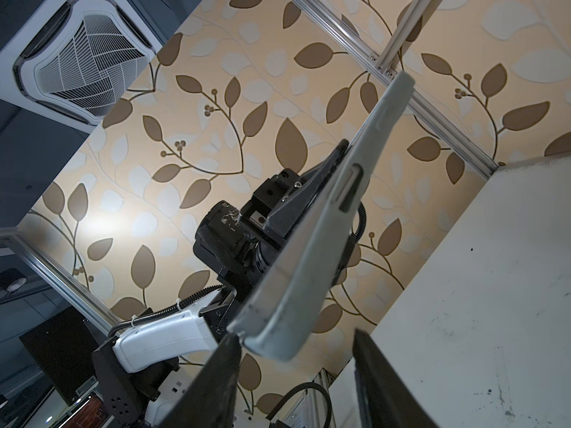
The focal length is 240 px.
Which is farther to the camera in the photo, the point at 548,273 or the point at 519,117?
the point at 519,117

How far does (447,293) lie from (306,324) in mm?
543

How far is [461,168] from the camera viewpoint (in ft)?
2.240

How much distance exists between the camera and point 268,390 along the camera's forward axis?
697 mm

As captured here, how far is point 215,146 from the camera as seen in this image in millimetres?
689

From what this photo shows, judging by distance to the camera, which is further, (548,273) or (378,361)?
(548,273)

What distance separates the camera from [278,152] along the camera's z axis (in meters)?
0.691

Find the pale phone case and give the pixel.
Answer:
(315, 259)

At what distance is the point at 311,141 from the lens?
691 millimetres

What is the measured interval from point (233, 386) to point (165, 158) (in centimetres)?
70.9

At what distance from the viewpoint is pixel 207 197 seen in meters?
0.693

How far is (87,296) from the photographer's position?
690 mm

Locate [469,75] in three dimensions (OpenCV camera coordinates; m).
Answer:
(0.408, -0.287, 0.512)

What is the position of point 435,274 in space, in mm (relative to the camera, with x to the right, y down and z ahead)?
(355, 132, 554)

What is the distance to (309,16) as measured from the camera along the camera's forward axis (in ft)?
2.237

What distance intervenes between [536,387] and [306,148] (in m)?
0.604

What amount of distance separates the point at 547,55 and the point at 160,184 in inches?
34.41

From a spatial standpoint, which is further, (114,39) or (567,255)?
(114,39)
